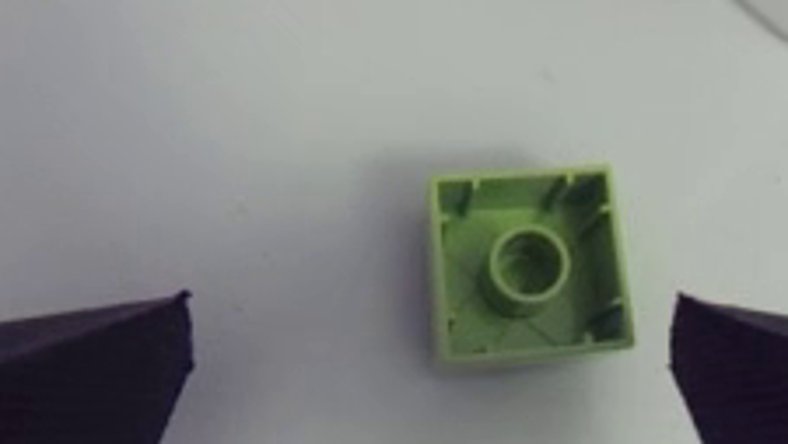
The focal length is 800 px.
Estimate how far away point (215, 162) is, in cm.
15.3
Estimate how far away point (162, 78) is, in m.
0.159
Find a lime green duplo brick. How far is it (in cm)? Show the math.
Location: (523, 225)
Endpoints: (520, 174), (537, 362)
Apparent span = √((537 − 520)² + (362 − 174)²) = 189 px
Real span ≈ 3.3 cm
Depth = focal length × real span / apparent span = 800 × 3.3 / 189 = 14.0 cm
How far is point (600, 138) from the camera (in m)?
0.160
